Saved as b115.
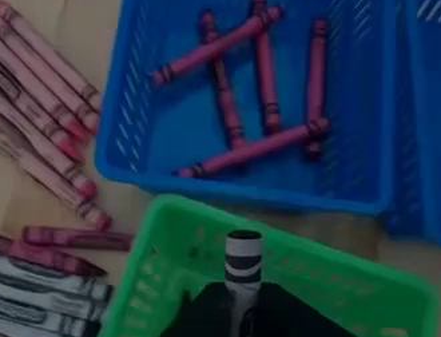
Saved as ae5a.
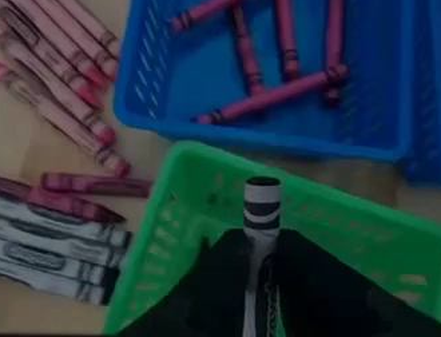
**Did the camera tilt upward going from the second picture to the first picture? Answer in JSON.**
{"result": "yes"}

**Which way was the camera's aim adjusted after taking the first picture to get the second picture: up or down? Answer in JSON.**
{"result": "down"}

